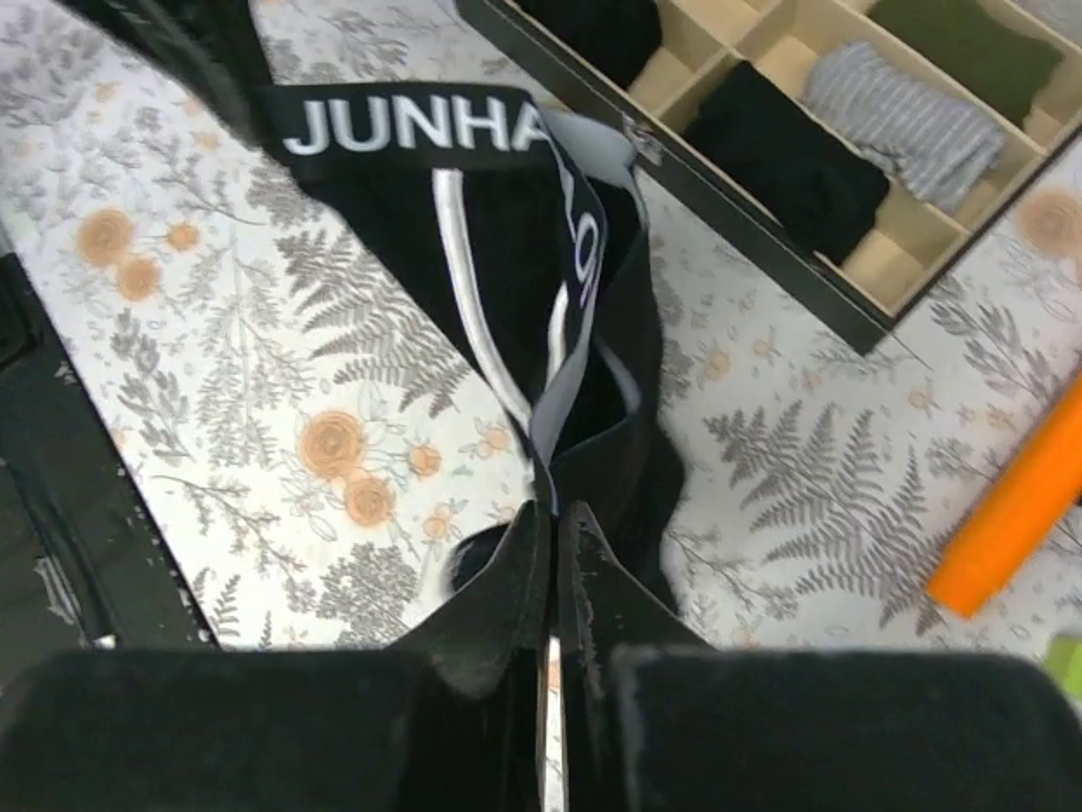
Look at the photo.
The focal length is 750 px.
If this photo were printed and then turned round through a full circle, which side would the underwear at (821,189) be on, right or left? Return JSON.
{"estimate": "right"}
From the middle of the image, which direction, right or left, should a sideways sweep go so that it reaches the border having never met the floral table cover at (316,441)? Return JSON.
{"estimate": "right"}
